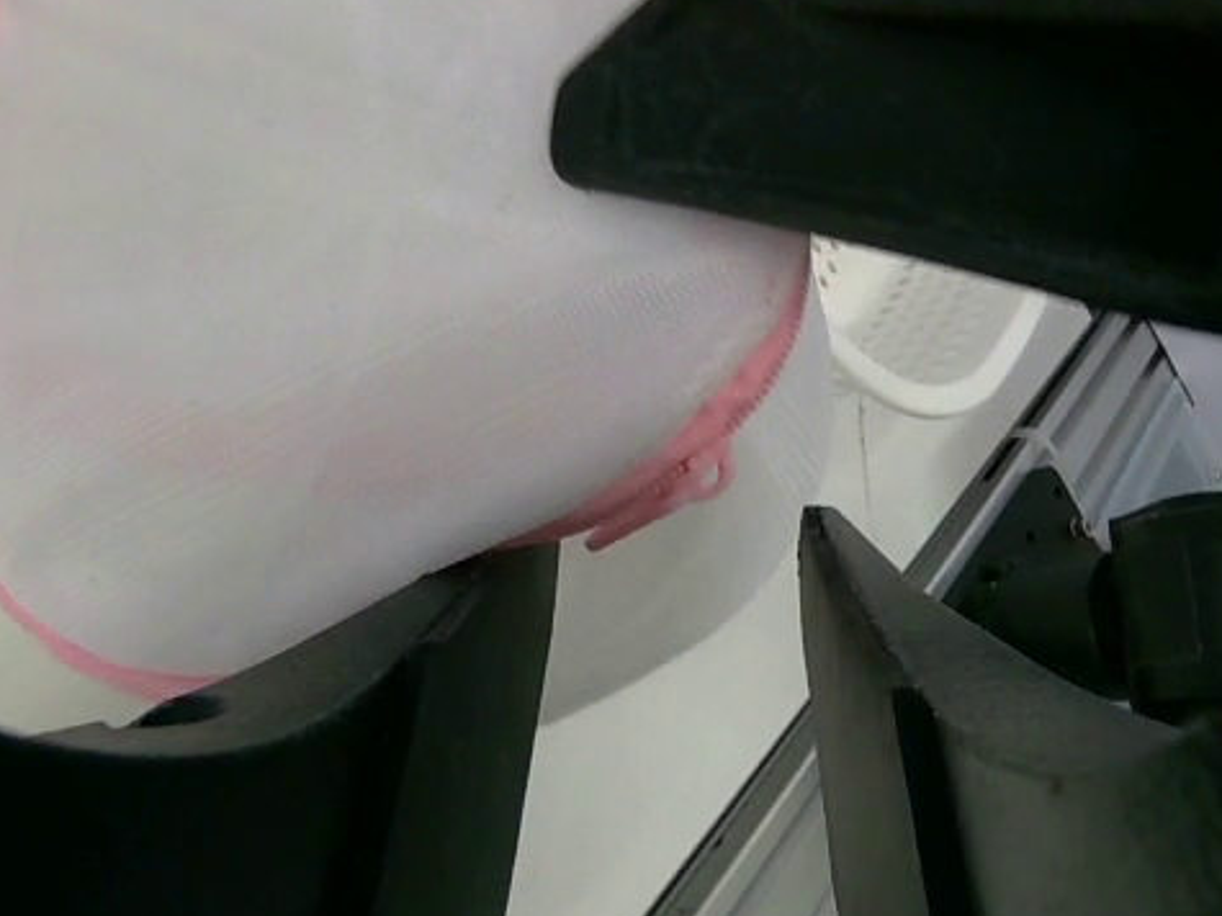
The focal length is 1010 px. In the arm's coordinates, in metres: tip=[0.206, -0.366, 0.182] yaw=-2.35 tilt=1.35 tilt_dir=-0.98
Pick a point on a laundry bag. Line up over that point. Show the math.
Laundry bag: pixel (286, 320)
Going straight down, the gripper lands at: (281, 650)
Error right in the picture ≈ -0.059 m
Error up in the picture ≈ 0.015 m
Picture right, in the arm's axes = (cos(yaw), sin(yaw)) = (cos(-2.35), sin(-2.35)) = (-0.703, -0.711)
Picture up, in the arm's axes = (-sin(yaw), cos(yaw)) = (0.711, -0.703)
Move = error right * picture right + error up * picture up = -0.059 * (-0.703, -0.711) + 0.015 * (0.711, -0.703) = (0.052, 0.031) m
Goal = tip + move = (0.206, -0.366) + (0.052, 0.031) = (0.258, -0.335) m
Distance to move = sqrt(0.052^2 + 0.031^2) = 0.061 m
Lined up already (within 0.02 m)? 0.061 >= 0.02, so no
